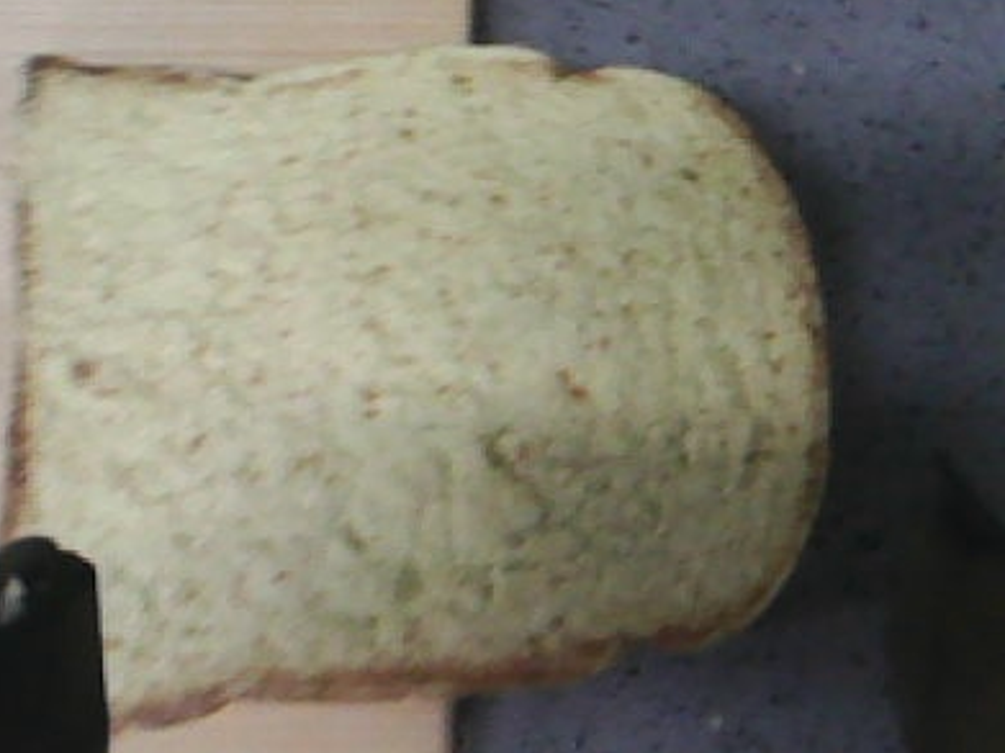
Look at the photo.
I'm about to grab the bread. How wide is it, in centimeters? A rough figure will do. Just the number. 14
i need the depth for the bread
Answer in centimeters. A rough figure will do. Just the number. 22
